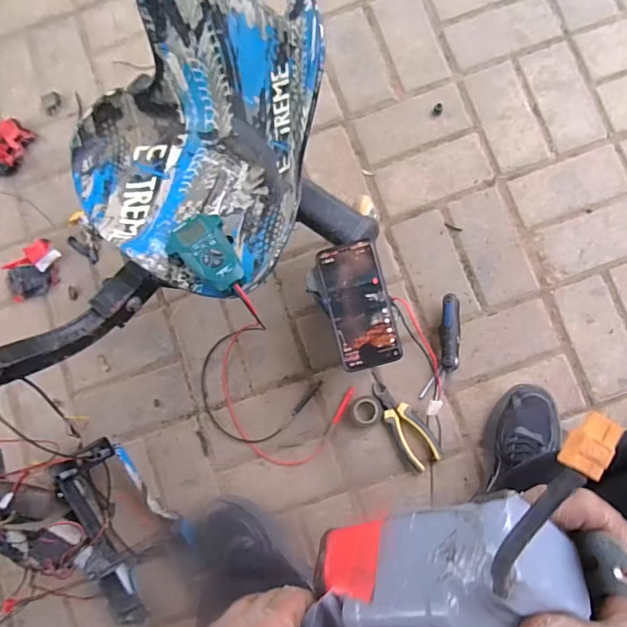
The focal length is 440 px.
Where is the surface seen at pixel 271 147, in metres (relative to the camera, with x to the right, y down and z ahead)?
(-0.051, -0.216, 0.652)

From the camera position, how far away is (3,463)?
0.702 metres

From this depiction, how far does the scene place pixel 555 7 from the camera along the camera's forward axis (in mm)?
818

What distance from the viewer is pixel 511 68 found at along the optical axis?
80.0cm

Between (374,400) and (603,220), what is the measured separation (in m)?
0.475

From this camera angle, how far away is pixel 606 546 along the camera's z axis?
0.191m

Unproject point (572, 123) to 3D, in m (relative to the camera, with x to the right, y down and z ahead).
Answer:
(0.437, -0.308, 0.758)

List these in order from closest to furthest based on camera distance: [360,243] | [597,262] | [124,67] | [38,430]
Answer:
[360,243] < [597,262] < [38,430] < [124,67]

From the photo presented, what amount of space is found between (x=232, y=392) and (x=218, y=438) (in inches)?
3.10

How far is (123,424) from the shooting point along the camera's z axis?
0.743 metres

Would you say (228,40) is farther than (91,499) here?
No

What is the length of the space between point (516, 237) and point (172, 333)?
0.596 metres

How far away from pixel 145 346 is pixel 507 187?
2.179ft

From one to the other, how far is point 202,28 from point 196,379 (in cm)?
47.7

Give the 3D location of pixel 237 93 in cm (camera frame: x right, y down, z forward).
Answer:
(-9.3, -28.0, 64.9)

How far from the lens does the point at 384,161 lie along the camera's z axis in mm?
791

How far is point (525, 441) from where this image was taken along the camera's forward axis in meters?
0.579

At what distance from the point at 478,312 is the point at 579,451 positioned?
1.975 feet

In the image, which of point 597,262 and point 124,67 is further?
point 124,67

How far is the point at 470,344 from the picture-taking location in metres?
0.695

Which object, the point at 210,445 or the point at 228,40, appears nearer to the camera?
the point at 228,40

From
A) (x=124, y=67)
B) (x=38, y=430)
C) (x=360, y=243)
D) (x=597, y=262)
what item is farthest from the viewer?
(x=124, y=67)

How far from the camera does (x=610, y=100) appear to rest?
2.506 feet
